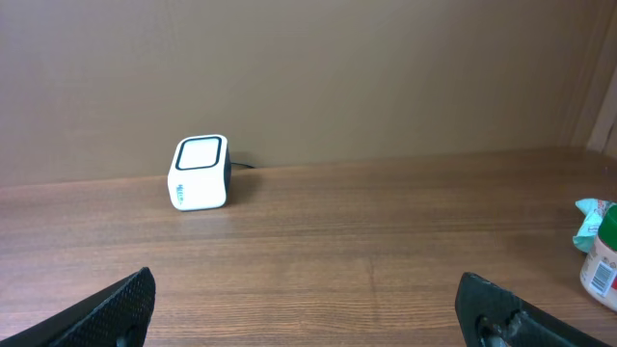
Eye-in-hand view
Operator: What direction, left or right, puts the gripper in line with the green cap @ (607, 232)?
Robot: My answer: right.
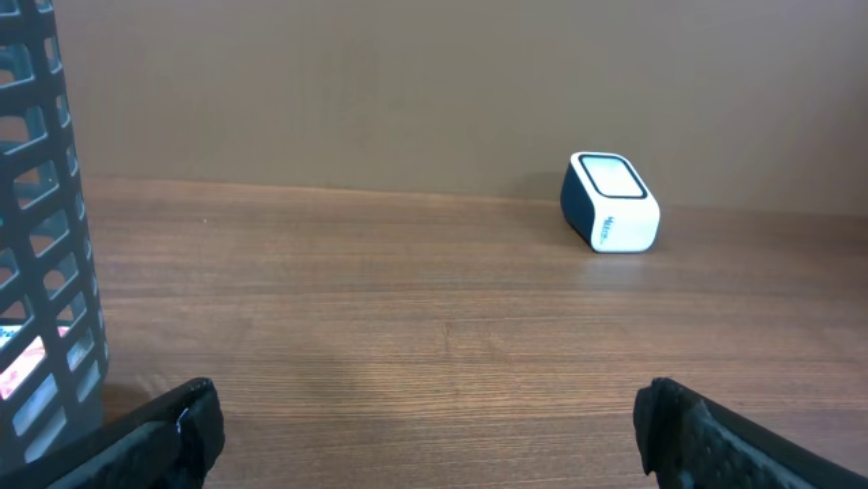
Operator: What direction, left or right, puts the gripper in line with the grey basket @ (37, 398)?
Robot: My answer: left.
